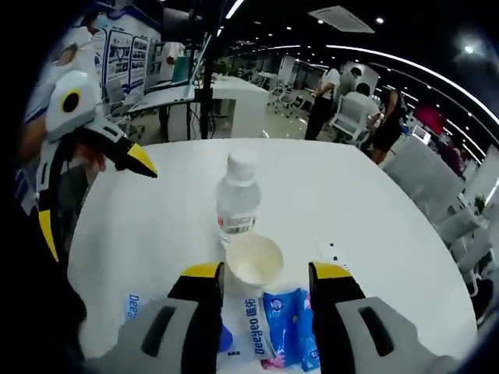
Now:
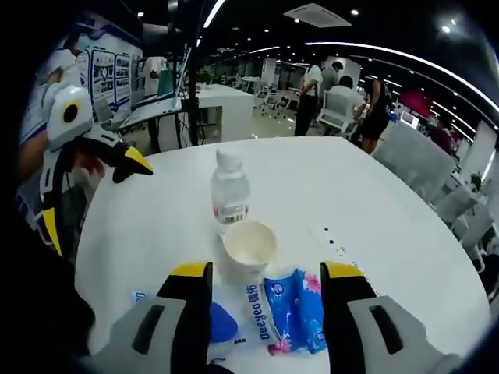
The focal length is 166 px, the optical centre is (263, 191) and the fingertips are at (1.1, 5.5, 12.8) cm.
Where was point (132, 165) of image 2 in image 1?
[135, 165]
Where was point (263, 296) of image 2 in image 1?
[262, 311]
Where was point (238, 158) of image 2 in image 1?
[251, 167]
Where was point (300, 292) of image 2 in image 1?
[300, 310]
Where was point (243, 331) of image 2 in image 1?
[238, 344]
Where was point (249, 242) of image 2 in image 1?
[253, 255]
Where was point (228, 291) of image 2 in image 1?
[225, 303]
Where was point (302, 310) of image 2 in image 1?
[300, 328]
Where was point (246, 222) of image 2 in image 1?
[252, 235]
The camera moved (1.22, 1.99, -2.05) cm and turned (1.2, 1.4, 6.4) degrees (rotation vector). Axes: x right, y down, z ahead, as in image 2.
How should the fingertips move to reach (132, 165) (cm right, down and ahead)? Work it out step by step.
In image 1: (135, 165)
Lens distortion: too large to triangulate
Estimated depth ≈ 16.4 cm
Right of the camera ≈ -17.0 cm
Down from the camera ≈ -3.3 cm
From the fingertips = (right, down, depth) - fingertips = (-17.0, -3.3, 16.4) - (1.1, 5.5, 12.8) = (-18.1, -8.8, 3.6) cm
Between the fingers? no
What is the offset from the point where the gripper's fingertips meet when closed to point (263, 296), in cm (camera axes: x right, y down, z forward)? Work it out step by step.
In image 1: (262, 311)
Lens distortion: too large to triangulate
Estimated depth ≈ 20.8 cm
Right of the camera ≈ 0.0 cm
Down from the camera ≈ 15.5 cm
From the fingertips = (right, down, depth) - fingertips = (0.0, 15.5, 20.8) - (1.1, 5.5, 12.8) = (-1.1, 10.0, 8.0) cm
Between the fingers? no
